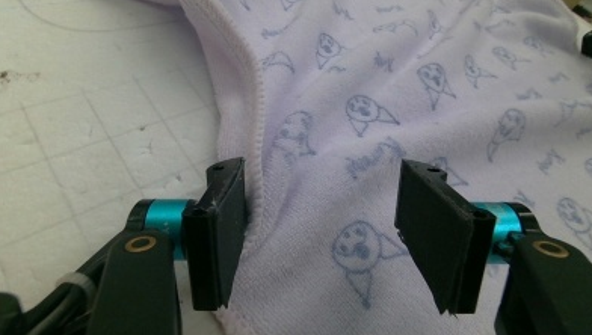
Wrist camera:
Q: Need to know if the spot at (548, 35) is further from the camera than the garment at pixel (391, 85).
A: yes
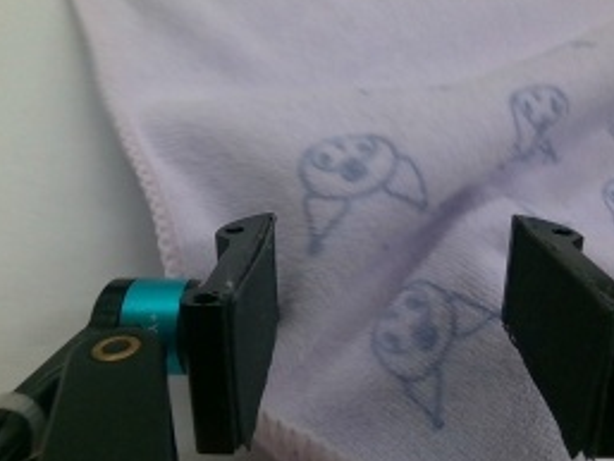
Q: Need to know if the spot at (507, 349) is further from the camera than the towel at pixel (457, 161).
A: no
